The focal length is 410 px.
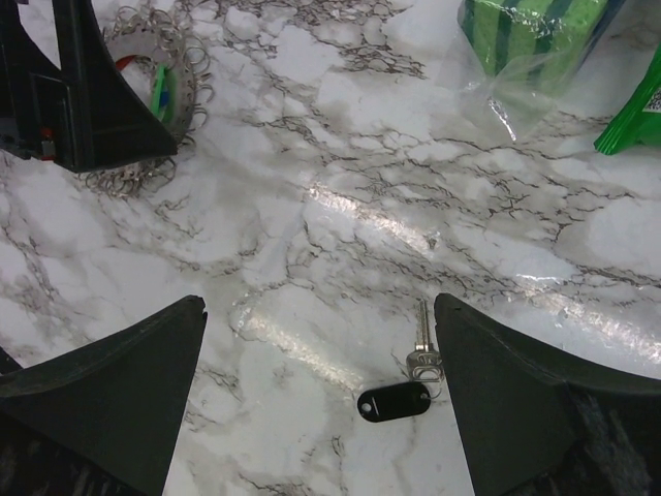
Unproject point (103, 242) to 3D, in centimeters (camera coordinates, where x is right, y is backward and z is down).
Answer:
(-20.4, -35.9, -0.7)

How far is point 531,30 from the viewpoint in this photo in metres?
0.205

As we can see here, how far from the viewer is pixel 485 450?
10.1 cm

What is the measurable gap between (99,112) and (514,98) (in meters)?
0.261

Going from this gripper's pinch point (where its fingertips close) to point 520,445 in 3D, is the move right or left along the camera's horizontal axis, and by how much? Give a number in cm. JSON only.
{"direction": "right", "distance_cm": 4.4}

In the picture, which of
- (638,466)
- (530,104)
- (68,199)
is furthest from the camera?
(68,199)

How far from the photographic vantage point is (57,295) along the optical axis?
1.212ft

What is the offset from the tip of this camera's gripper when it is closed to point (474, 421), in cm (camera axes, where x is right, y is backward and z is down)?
(4.4, 4.1, 2.6)

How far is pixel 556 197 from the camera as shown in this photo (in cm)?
25.1

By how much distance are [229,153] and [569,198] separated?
24.8 cm

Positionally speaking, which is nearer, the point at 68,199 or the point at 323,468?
the point at 323,468

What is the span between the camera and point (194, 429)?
31.1 centimetres

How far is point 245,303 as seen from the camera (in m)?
0.309

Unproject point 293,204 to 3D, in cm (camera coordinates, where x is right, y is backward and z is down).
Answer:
(-3.0, -30.5, -3.5)

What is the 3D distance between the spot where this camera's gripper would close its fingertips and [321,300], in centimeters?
14.2

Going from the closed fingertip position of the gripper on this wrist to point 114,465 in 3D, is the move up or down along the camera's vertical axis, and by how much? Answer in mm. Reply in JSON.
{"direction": "down", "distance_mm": 28}

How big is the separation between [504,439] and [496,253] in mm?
185

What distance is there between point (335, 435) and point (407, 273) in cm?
12.2

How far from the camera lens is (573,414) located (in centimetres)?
6.3

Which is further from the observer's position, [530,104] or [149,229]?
[149,229]

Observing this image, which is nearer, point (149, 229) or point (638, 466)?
point (638, 466)

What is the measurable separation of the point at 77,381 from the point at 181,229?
0.272 metres

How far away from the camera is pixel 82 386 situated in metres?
0.078

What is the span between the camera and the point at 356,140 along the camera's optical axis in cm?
29.6

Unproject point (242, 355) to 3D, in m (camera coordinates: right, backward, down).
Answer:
(-0.069, -0.305, 0.080)

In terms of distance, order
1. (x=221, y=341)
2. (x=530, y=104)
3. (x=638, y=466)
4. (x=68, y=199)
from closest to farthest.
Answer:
1. (x=638, y=466)
2. (x=530, y=104)
3. (x=221, y=341)
4. (x=68, y=199)

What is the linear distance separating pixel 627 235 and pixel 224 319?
0.905ft
